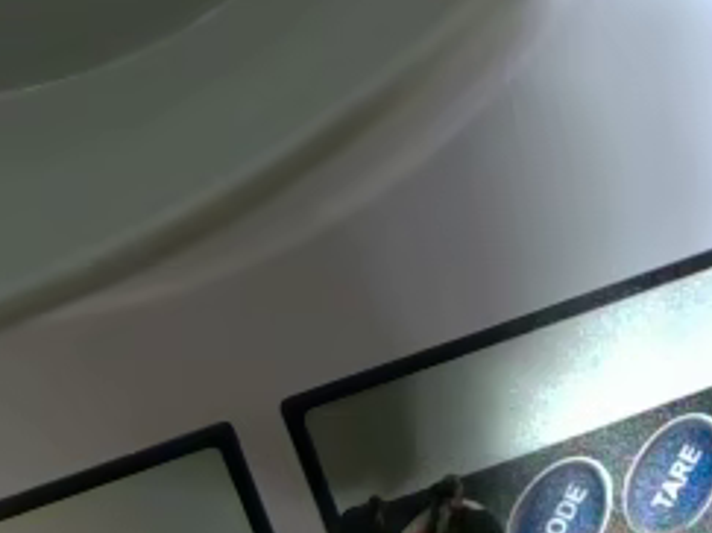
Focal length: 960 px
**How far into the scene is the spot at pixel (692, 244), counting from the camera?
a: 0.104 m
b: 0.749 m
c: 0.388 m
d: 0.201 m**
a

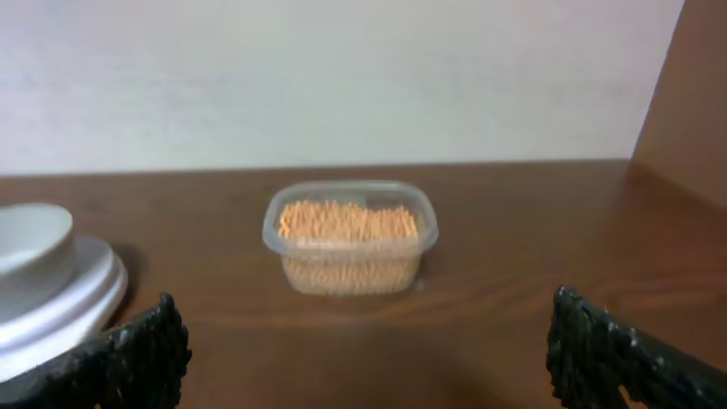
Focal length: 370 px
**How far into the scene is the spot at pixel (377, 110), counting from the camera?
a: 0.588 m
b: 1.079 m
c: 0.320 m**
a

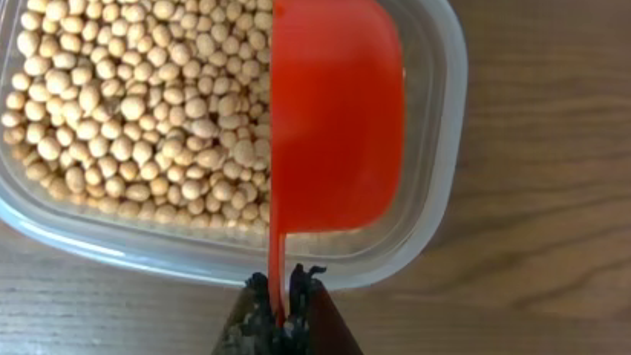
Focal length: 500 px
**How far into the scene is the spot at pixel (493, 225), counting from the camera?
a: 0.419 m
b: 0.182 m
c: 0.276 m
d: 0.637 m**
c

